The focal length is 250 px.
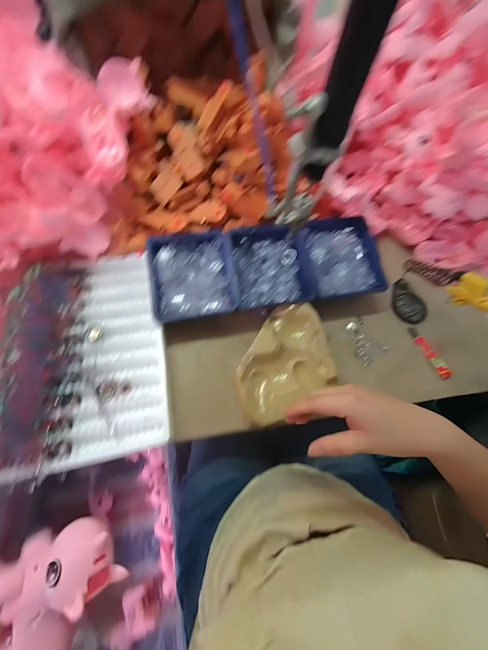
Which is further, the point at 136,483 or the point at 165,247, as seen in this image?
the point at 136,483

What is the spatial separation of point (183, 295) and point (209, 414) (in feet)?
0.693

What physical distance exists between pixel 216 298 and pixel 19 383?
0.318 m

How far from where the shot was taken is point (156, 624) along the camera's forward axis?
0.743m

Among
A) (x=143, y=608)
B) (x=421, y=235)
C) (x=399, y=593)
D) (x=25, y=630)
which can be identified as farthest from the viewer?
(x=143, y=608)

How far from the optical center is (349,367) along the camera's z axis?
0.453 metres

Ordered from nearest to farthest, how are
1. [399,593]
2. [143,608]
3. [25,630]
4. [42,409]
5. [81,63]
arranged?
1. [399,593]
2. [25,630]
3. [42,409]
4. [81,63]
5. [143,608]

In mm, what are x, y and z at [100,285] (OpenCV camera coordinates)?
(-267, -73, 462)

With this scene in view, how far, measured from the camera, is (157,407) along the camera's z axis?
38.9cm

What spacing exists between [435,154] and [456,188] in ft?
0.239

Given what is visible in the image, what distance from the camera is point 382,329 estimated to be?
48.2 centimetres

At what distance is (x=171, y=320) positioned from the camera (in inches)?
16.97

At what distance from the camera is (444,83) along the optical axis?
0.453m

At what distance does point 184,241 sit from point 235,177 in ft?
0.551

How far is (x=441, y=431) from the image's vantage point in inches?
9.64

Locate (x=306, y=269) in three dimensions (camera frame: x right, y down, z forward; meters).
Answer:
(0.118, -0.106, 0.470)

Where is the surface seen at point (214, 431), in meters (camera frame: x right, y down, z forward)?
(-0.049, 0.180, 0.419)

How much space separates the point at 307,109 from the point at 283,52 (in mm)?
359

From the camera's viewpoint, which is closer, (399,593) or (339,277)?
(399,593)

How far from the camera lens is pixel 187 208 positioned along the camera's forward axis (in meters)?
0.498

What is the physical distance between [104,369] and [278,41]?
2.071 ft

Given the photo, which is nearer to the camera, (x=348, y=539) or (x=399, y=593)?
(x=399, y=593)

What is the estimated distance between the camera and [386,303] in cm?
51.3
